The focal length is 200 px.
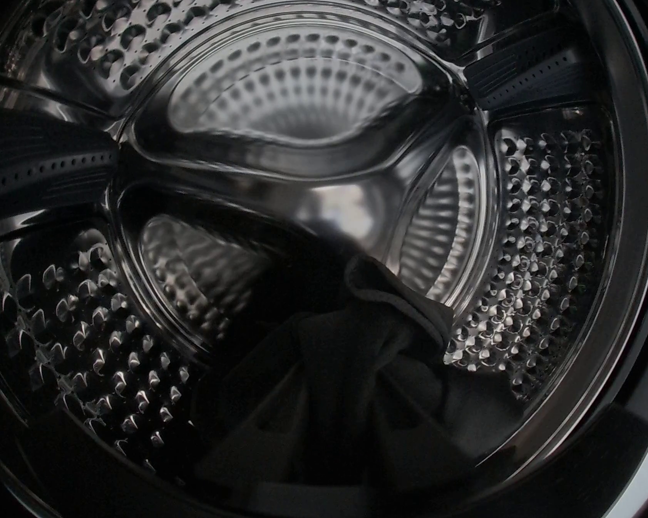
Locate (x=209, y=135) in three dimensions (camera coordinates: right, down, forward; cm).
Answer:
(-10.8, -11.4, 15.3)

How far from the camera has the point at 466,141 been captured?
20.5 centimetres

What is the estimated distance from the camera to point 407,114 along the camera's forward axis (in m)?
0.177

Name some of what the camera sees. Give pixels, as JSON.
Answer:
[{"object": "drum", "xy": [548, 212]}, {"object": "dark garment", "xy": [364, 387]}]

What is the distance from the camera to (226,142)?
156 mm

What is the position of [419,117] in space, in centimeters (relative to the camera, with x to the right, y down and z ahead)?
(10.5, -15.8, 17.9)

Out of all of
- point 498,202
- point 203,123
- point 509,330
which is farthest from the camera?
point 498,202

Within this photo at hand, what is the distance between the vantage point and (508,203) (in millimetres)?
216

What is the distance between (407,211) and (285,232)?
0.399ft

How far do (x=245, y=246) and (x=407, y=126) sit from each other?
0.209 metres

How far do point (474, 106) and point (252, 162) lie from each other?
0.293 m

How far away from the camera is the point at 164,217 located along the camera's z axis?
16.6cm

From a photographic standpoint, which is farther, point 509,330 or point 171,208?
point 509,330

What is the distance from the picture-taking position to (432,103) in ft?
0.593

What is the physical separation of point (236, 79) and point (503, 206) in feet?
1.237

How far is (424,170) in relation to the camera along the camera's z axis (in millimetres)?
186

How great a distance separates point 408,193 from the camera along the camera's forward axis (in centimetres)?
18.6

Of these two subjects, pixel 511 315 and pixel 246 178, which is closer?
pixel 246 178
